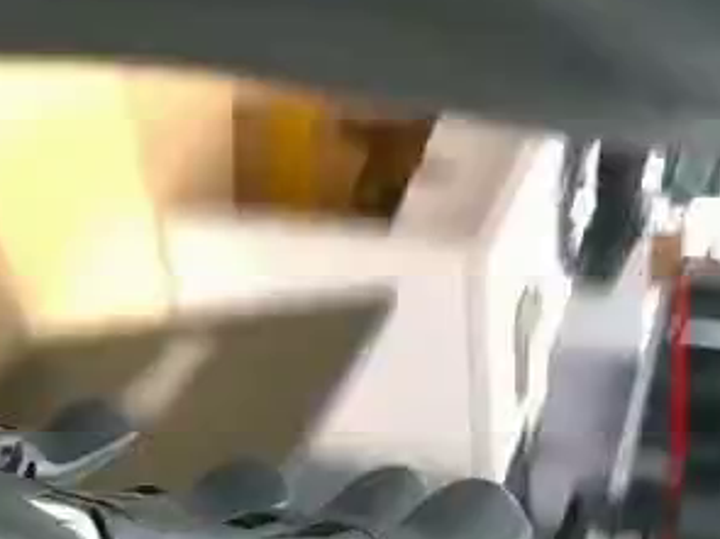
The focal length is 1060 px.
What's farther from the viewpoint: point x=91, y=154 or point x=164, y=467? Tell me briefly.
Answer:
Comparing point x=91, y=154 with point x=164, y=467, the object at greater depth is point x=91, y=154.
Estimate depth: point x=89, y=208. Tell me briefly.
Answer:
Relative to the camera, point x=89, y=208 sits at a depth of 27.4 inches.
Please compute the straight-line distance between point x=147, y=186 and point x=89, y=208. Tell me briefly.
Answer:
The 3D distance between point x=147, y=186 and point x=89, y=208 comes to 3.0 inches.
